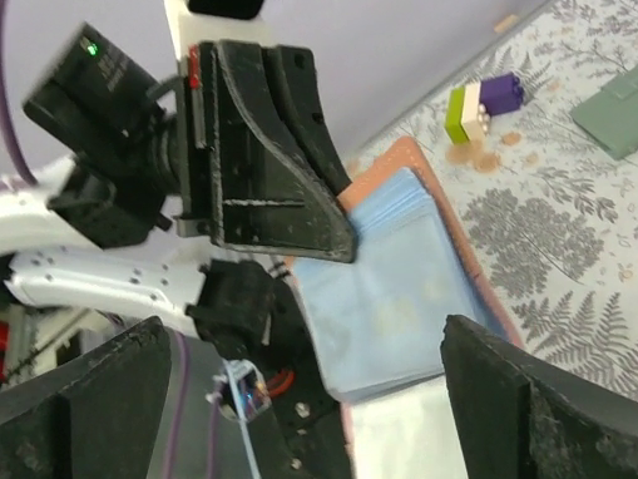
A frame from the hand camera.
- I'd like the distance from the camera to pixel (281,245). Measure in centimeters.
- Close to 25cm.
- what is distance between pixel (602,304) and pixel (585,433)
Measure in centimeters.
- That's roughly 44cm.
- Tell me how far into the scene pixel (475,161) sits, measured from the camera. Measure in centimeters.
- Roughly 64cm from the viewpoint.
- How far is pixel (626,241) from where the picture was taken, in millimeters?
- The depth is 484mm.
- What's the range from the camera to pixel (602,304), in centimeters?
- Close to 46cm.
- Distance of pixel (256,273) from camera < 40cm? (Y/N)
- N
